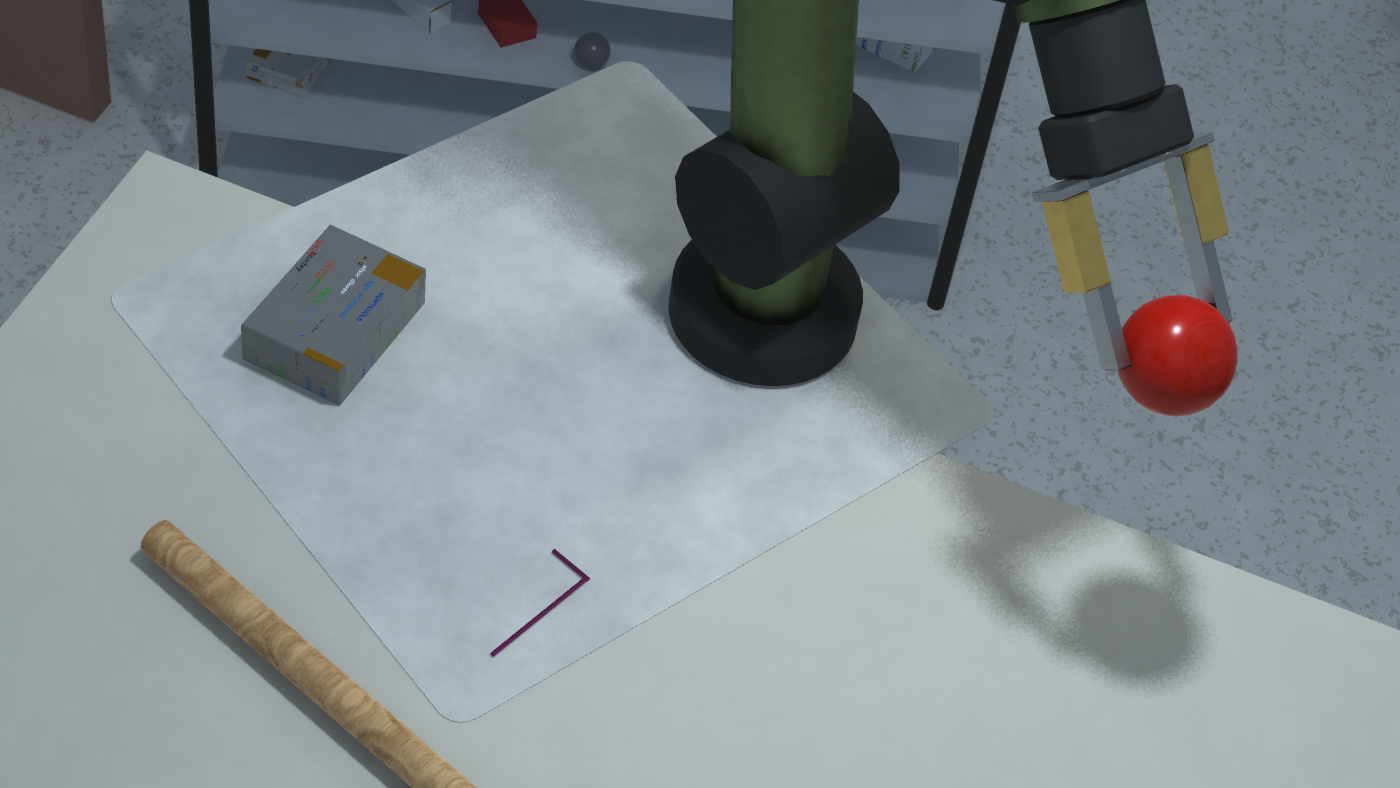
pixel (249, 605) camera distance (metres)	1.5
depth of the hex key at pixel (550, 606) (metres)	1.6
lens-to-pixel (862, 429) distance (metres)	1.7
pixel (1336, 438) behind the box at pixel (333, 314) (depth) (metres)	1.2
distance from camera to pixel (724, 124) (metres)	2.9
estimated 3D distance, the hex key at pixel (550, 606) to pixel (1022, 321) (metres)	1.5
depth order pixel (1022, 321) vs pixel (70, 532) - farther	pixel (1022, 321)
